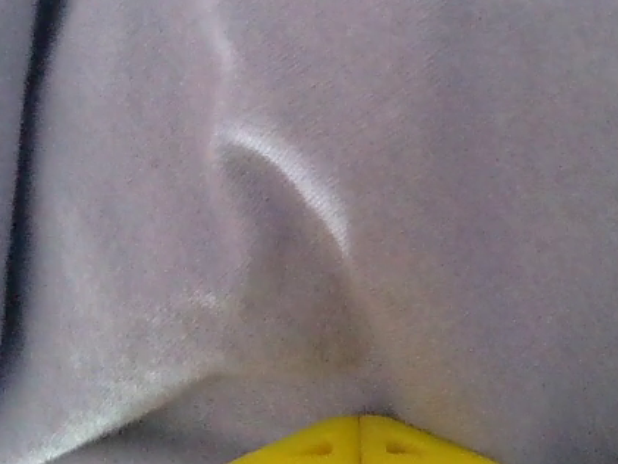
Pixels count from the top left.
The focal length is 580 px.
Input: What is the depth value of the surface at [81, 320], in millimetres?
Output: approximately 107 mm
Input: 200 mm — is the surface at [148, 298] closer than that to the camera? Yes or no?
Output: yes
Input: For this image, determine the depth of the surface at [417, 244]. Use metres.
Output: approximately 0.089 m
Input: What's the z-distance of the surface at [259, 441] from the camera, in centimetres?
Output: approximately 10.3 cm
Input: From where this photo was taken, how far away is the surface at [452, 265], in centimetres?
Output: approximately 8.9 cm
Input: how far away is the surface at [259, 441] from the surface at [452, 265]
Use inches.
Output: approximately 1.9 in
